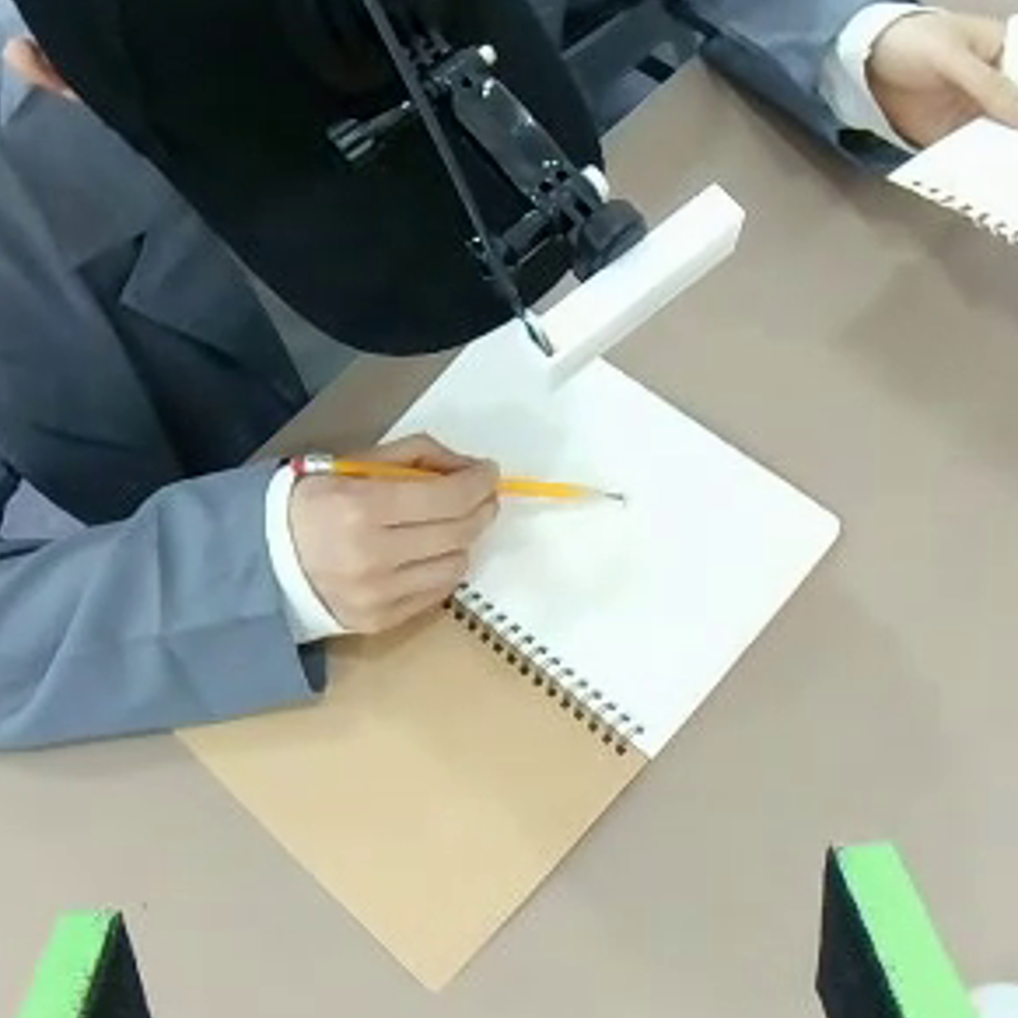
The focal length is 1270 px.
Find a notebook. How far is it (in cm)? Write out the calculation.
Pixel: (477, 736)
Opposite edges: (304, 862), (675, 411)
Size in the image = sqrt((675 - 304)^2 + (862 - 411)^2) = 584 px
Physical size ≈ 27.8 cm
Distance from the camera = focal length * physical size / size in the image = 1270 * 27.8 / 584 = 60.5 cm
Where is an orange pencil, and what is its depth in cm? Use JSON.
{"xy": [522, 491], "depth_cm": 60.0}
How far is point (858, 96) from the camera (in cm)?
55.0
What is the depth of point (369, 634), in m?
0.60
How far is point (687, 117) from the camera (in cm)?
66.8
